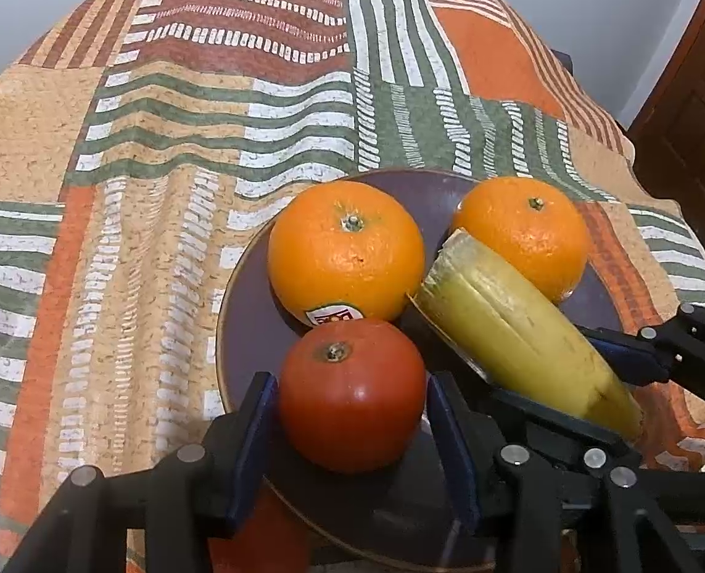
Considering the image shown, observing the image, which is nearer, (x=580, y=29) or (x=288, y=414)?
(x=288, y=414)

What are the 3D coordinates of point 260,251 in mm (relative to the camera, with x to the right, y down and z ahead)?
(-40, -15, 162)

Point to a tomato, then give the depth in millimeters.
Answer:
(352, 394), 102 millimeters

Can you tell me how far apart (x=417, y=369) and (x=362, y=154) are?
15.9 cm

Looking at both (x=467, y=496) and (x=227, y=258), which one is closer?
(x=467, y=496)

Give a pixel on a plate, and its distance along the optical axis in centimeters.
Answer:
(249, 319), 14.6 centimeters

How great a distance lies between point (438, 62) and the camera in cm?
29.2

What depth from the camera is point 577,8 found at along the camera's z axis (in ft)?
3.296

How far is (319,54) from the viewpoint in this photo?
10.64 inches

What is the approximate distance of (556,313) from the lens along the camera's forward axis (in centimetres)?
11.8

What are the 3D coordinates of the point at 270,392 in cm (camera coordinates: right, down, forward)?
(-2.4, 3.1, 10.5)

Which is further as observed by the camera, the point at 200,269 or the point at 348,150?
the point at 348,150

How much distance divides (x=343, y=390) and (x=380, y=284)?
4.3cm

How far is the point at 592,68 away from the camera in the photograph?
1303mm

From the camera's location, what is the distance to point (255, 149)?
0.218m

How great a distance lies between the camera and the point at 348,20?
29.4 centimetres

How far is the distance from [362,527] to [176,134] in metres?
0.232

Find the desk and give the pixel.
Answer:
(15, 208)

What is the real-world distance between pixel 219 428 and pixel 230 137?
0.187 meters

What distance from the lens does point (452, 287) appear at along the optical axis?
4.76 inches

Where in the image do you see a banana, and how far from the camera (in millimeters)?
(527, 343), 113 millimeters
